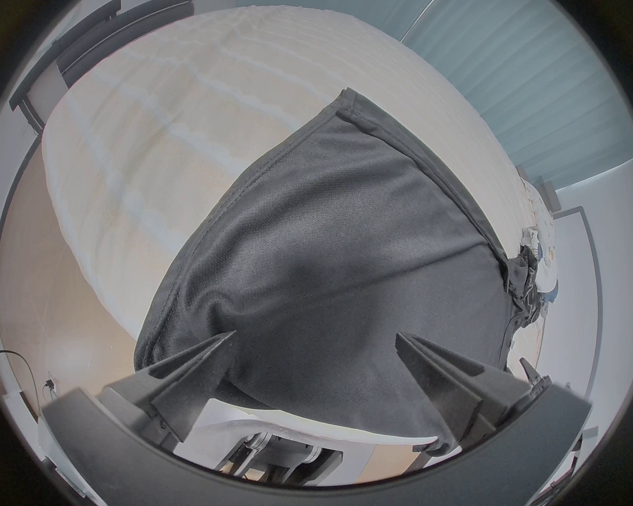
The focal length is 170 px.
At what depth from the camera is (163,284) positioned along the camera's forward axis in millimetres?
94

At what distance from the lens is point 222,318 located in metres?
0.102

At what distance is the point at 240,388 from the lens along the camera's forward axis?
0.297ft

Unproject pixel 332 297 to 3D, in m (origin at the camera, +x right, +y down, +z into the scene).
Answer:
(0.012, 0.034, 0.126)

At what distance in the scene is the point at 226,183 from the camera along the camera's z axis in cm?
12.0

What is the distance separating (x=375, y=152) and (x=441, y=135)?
233mm

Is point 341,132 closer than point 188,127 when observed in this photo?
No

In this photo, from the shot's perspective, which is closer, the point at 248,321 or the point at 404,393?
the point at 248,321

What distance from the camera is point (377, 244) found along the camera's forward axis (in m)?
0.146

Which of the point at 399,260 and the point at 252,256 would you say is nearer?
the point at 252,256

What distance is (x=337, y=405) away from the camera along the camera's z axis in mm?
109

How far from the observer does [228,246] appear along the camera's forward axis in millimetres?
112

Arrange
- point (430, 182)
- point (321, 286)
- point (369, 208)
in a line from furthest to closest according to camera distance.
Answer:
point (430, 182) → point (369, 208) → point (321, 286)

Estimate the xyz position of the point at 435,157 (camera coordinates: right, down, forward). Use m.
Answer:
(0.175, -0.140, 0.200)

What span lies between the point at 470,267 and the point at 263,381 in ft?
0.932

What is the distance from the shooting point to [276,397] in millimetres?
98

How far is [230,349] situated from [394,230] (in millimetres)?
161

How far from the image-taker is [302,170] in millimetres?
139

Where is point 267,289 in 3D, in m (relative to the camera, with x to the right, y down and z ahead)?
(-0.033, 0.025, 0.112)

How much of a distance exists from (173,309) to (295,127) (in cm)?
18.9

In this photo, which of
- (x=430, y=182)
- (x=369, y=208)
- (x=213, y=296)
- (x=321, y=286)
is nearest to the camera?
(x=213, y=296)

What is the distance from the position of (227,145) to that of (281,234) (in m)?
0.095
